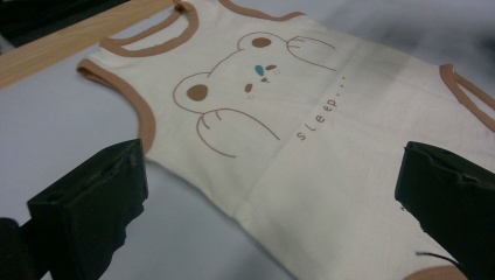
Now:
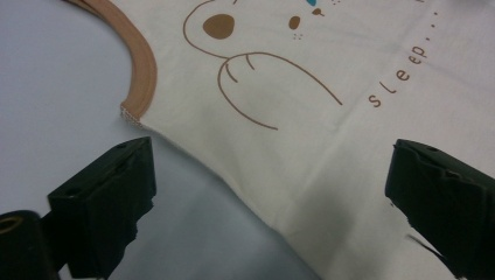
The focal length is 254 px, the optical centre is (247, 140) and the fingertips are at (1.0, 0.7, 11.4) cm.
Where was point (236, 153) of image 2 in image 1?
[209, 173]
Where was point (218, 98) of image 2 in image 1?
[197, 139]
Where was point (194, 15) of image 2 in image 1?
[180, 86]
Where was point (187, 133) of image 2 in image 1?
[177, 162]
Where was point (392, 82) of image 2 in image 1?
[313, 123]
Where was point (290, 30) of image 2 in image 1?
[245, 93]
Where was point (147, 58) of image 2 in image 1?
[149, 116]
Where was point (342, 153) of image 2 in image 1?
[278, 170]
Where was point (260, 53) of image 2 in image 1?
[225, 109]
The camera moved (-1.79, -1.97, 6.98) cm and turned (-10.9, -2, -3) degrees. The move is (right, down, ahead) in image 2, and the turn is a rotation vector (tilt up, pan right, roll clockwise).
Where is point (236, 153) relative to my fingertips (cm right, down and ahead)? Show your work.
In image 1: (209, 173)
Lens distortion: small
With the camera's turn undone = (209, 173) rotated by (10.9, 2, 3) degrees = (218, 123)
Shift in y = 123 - 153 = -30 px
Pixels from centre = 123 - 140 = -17 px
Depth = (focal length * move down - pixels from centre * move ahead) / shift = (254 * (-1.97) - (-17) * 6.98) / (-30) = (-500.38 - (-118.66)) / (-30) = -381.72 / (-30) = 12.7 cm
Right of the camera = (x - centre x) * depth / focal length = (236 - 247) * 12.7 / 254 = -0.5 cm
Down from the camera = (y - centre y) * depth / focal length = (153 - 140) * 12.7 / 254 = 0.7 cm
From the fingertips = (right, down, depth) - fingertips = (-0.5, 0.7, 12.7) - (1.0, 0.7, 11.4) = (-1.5, 0.0, 1.3) cm
If I closed now, would that point be between the fingertips? maybe
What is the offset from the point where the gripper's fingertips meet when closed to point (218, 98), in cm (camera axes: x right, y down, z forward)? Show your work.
In image 1: (197, 139)
Lens distortion: small, but the parallax is too slight for a reliable depth
Depth by eye ≈ 14.3 cm
Right of the camera = (x - centre x) * depth / focal length = (218 - 247) * 14.3 / 254 = -1.6 cm
Down from the camera = (y - centre y) * depth / focal length = (98 - 140) * 14.3 / 254 = -2.4 cm
From the fingertips = (right, down, depth) - fingertips = (-1.6, -2.4, 14.3) - (1.0, 0.7, 11.4) = (-2.6, -3.1, 2.9) cm
If I closed now, would that point be between the fingertips? no
